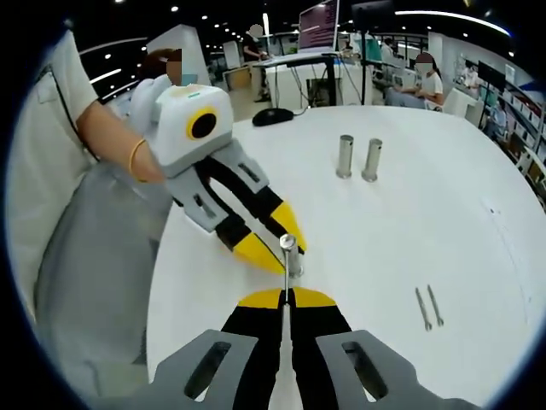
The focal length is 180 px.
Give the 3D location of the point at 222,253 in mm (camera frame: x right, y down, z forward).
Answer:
(-72, 54, 206)

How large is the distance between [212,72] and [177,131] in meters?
5.54

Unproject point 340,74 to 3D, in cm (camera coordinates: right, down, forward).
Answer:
(62.0, -141.2, 145.4)

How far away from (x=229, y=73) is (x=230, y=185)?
5269mm

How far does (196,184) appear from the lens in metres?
0.14

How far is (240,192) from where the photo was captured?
0.541 ft

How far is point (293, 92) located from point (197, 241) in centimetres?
192.4

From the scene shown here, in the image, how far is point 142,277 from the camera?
20.7cm

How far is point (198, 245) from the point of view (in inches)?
8.58

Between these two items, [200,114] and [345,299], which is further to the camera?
[345,299]

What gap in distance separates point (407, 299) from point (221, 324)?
19.2 cm

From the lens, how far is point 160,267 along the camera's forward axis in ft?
0.65

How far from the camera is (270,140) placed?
37.2 centimetres

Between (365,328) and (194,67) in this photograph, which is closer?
(365,328)

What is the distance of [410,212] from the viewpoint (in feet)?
0.66

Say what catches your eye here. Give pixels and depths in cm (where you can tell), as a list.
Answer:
- cotter pin [289,274]
- metal pin [290,254]: 13.7 cm

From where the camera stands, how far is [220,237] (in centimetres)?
14.1

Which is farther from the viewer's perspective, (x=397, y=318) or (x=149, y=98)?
(x=397, y=318)
